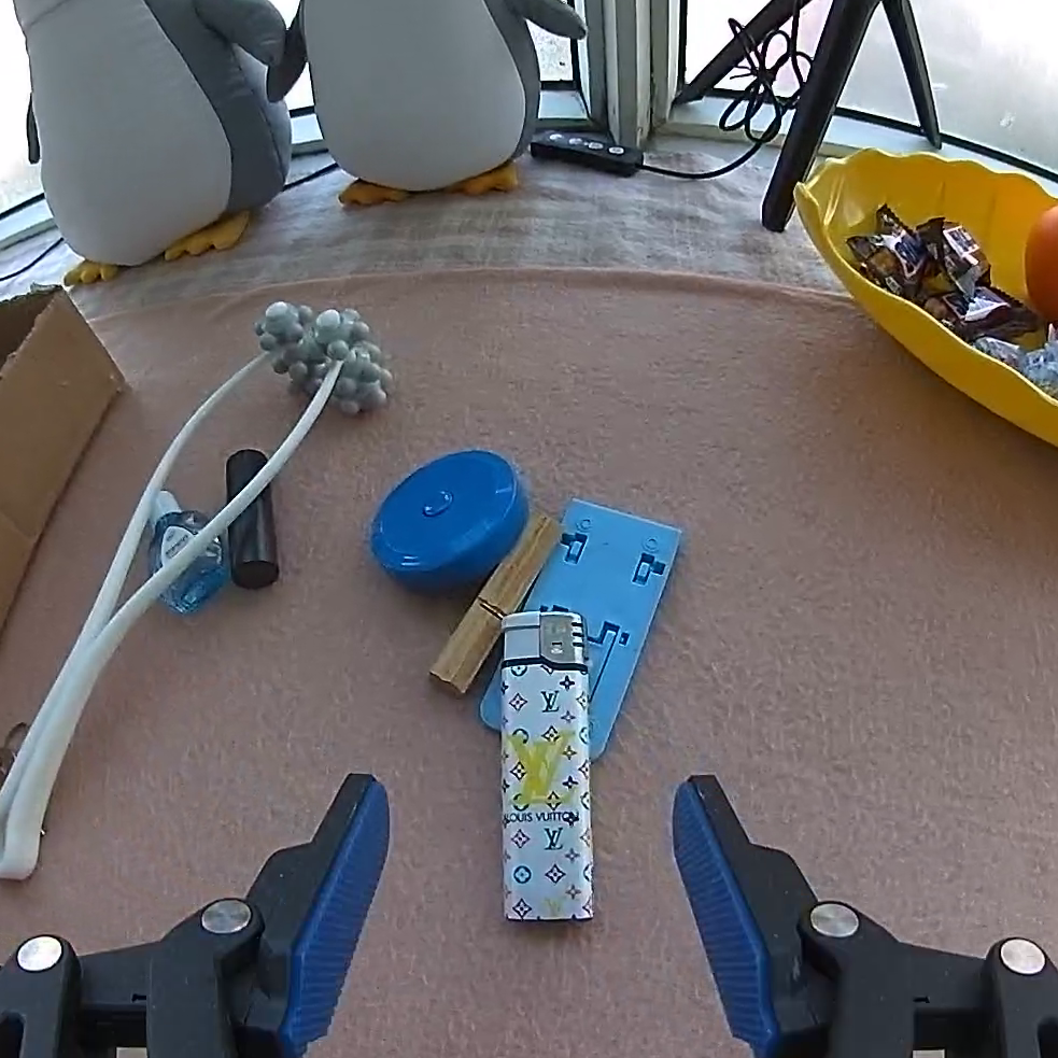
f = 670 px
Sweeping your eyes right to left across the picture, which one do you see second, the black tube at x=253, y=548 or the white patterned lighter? the black tube
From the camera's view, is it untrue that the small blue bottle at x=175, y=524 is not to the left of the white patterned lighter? yes
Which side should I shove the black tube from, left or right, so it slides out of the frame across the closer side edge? right
